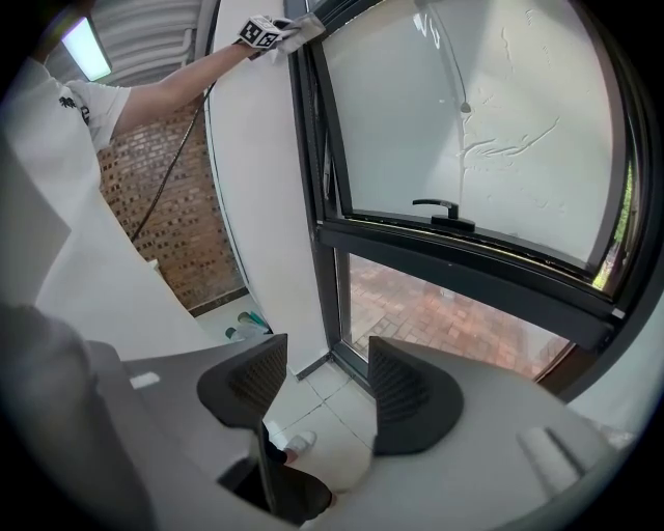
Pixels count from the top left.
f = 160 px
Input: Work out how far the point at (234, 291) is from the camera's viewpoint. I need it in cm.
Output: about 158.1 centimetres
Input: Looking at this photo, what's the depth of the point at (287, 263) in cm?
Output: about 58.9 centimetres
Input: Depth to the point at (228, 281), please. I need it in cm.
Output: about 152.8 centimetres
